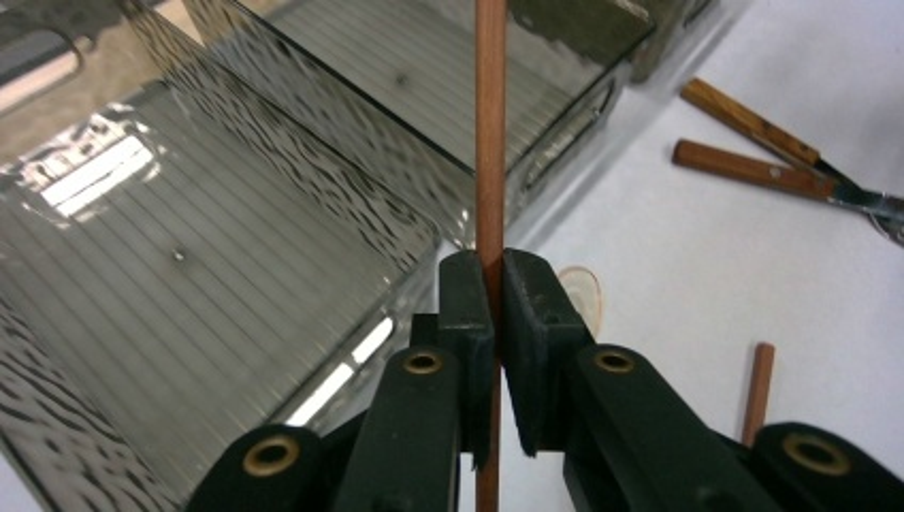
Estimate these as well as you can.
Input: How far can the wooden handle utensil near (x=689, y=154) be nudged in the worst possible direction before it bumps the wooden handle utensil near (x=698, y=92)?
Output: 0.010 metres
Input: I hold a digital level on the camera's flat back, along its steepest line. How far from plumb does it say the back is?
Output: 63 degrees
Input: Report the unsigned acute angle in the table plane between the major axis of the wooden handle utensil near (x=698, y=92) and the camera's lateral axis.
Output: 45 degrees
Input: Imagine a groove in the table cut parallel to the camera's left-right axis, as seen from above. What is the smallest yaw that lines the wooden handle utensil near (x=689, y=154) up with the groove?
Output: 17 degrees
